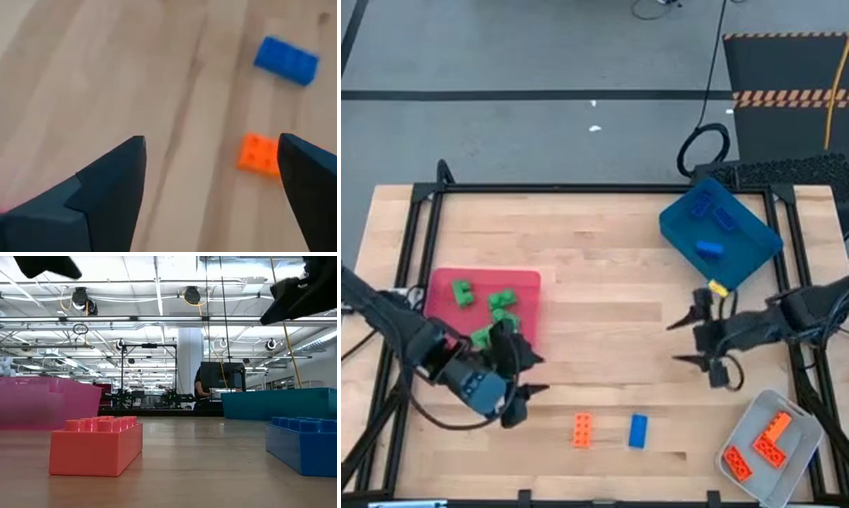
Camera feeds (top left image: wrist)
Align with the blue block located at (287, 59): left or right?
Right
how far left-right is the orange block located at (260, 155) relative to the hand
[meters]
Right by 0.060 m
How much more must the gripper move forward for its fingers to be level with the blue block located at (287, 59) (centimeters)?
22.4 cm
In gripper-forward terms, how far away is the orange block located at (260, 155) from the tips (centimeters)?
14.8 cm
